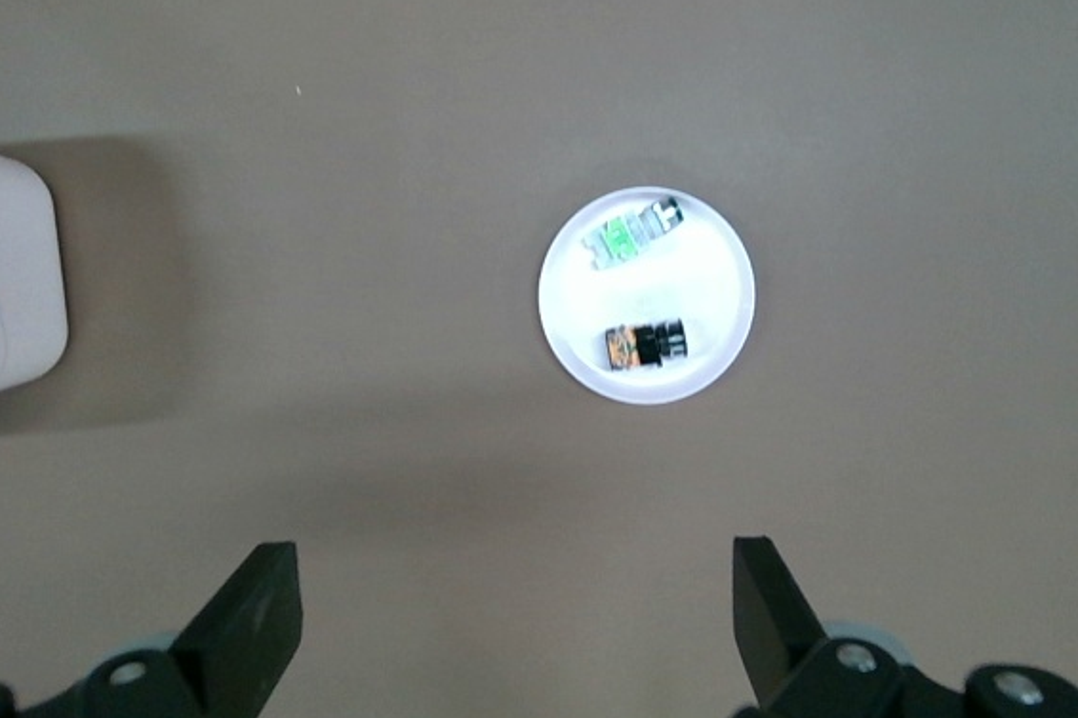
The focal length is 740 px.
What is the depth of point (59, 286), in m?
0.640
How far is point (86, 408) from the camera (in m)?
0.660
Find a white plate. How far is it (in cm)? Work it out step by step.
Pixel: (694, 277)
Endpoints: (646, 187), (646, 402)
Span in the image = 402 − 187 = 215 px
Real span ≈ 18.5 cm
Distance = focal length × real span ÷ span in the image = 740 × 18.5 ÷ 215 = 63.7 cm
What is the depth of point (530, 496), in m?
0.656
